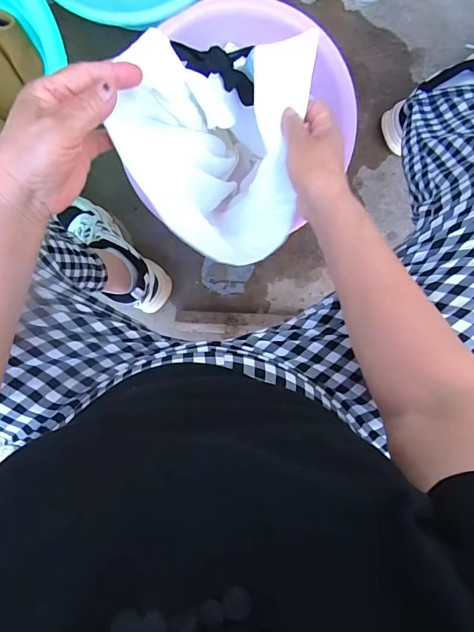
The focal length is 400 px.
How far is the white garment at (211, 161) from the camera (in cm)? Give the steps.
Opposite edges: (248, 49), (248, 265)
Physical size ~ 20.4 cm
Size in the image = 265 - 49 = 216 px
Depth = focal length * physical size / size in the image = 400 * 20.4 / 216 = 37.8 cm
